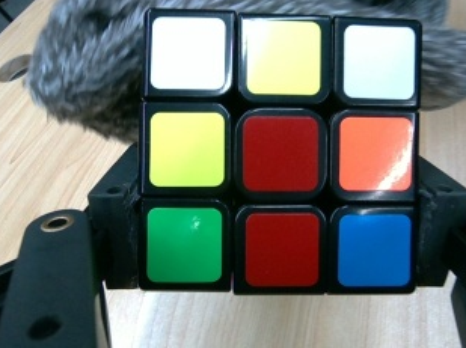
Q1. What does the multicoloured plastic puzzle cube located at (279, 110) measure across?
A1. About 6.4 cm

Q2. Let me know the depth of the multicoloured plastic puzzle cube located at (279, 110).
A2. About 7.4 cm

